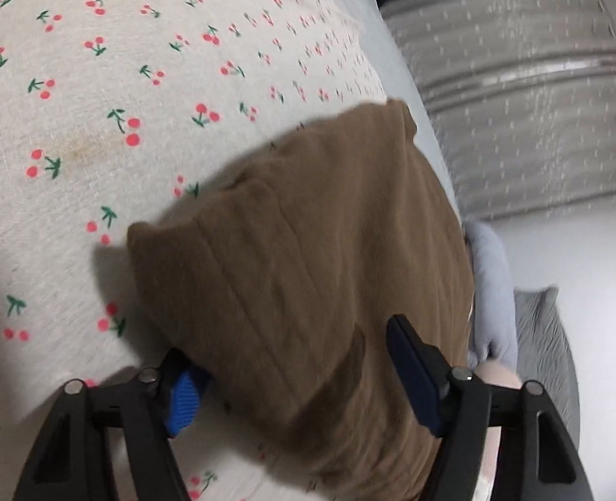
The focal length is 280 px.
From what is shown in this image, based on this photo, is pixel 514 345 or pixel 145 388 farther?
pixel 514 345

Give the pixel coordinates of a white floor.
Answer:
(596,287)

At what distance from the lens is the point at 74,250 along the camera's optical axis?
7.0 cm

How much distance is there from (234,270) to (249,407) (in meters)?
0.046

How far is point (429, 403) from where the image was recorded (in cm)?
7.0

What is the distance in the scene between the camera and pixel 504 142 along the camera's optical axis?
5.560 feet

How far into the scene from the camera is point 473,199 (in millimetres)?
2111

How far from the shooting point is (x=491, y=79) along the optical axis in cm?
143.2

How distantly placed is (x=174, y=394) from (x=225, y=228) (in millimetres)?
53

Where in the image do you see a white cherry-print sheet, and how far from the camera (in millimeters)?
[89,97], 71 millimeters

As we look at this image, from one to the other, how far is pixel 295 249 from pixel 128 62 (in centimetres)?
11.5

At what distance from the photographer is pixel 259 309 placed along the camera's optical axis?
0.079m

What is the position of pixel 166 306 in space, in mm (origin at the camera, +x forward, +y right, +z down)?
(75, -42, 17)

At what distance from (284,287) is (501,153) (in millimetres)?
2435

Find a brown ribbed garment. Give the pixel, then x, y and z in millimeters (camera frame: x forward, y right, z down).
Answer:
(307, 269), at (92, 0, 6)

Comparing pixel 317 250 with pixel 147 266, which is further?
pixel 317 250

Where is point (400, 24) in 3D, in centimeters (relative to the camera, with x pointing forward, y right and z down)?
(141.9, 66.4, -161.2)

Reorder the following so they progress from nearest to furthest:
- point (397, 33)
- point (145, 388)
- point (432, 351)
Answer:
1. point (145, 388)
2. point (432, 351)
3. point (397, 33)

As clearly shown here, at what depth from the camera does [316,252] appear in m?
0.096

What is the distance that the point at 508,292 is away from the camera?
0.936 metres

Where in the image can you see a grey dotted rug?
[533, 111]
